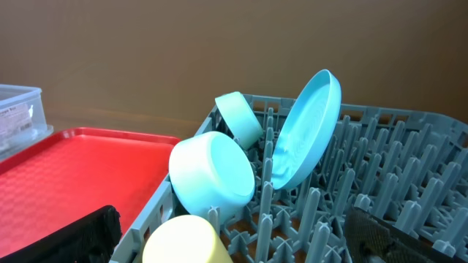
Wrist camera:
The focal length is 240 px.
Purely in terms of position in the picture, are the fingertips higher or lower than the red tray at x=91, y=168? lower
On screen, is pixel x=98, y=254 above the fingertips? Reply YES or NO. NO
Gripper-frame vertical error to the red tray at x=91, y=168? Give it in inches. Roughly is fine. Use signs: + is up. -7
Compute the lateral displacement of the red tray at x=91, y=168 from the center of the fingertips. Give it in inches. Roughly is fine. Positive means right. -10
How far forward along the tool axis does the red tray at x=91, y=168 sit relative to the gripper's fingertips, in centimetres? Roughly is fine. 29
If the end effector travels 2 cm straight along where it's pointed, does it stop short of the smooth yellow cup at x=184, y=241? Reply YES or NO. YES
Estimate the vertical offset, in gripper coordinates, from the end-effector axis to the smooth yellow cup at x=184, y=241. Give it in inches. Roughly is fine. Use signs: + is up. -3
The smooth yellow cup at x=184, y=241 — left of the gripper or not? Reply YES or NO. YES
